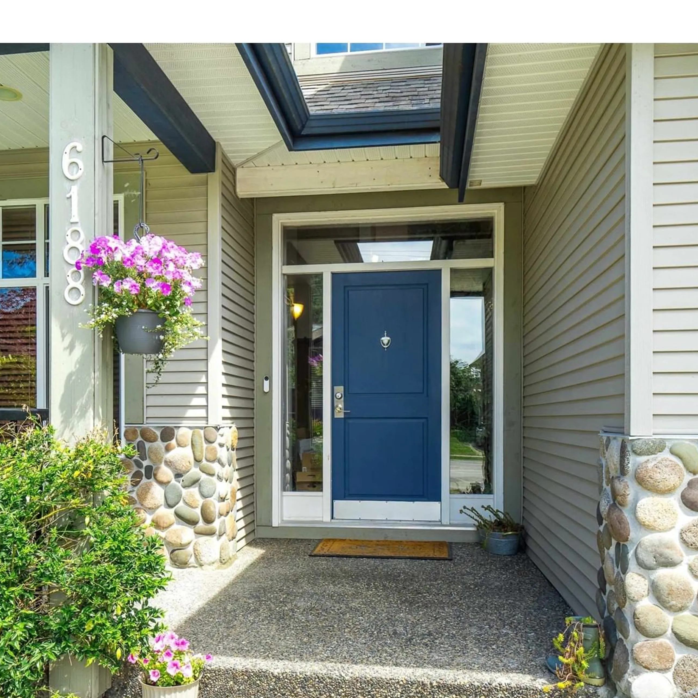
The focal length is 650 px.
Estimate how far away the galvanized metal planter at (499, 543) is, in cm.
424.2
